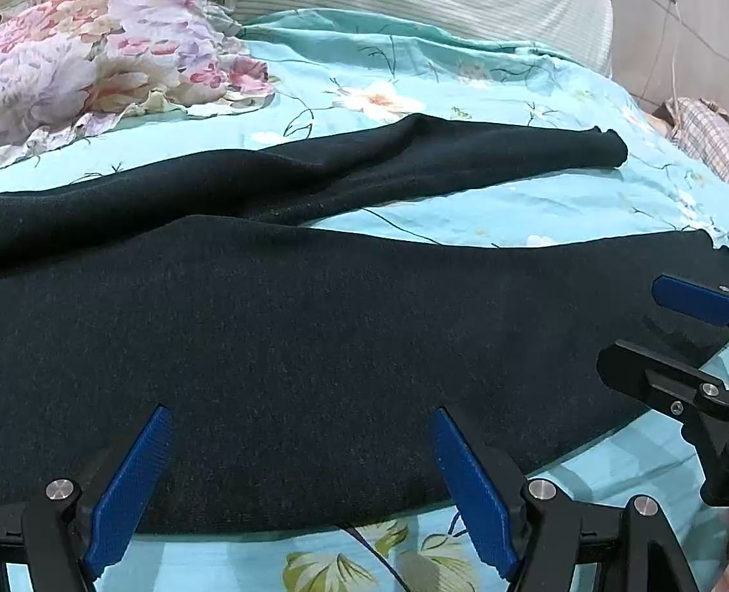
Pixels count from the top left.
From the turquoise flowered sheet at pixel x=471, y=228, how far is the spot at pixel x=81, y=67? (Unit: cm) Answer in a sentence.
The distance is about 42 cm.
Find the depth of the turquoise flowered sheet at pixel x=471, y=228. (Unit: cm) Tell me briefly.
About 24 cm.
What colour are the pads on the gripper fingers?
The pads on the gripper fingers are blue.
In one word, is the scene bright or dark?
Bright
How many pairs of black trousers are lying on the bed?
There is one pair of black trousers on the bed.
